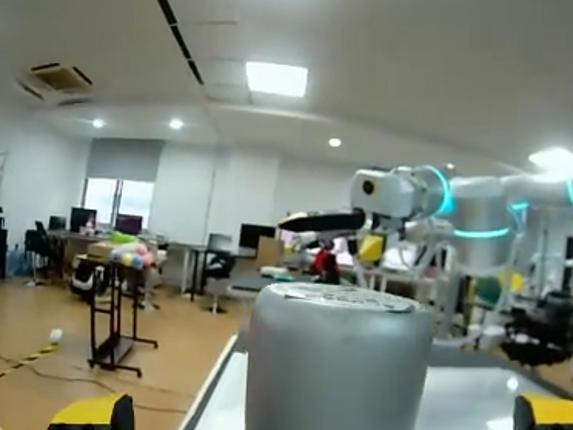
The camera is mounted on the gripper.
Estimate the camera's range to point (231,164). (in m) 5.00 m.
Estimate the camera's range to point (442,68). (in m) 2.39 m.
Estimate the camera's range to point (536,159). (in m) 3.45 m.
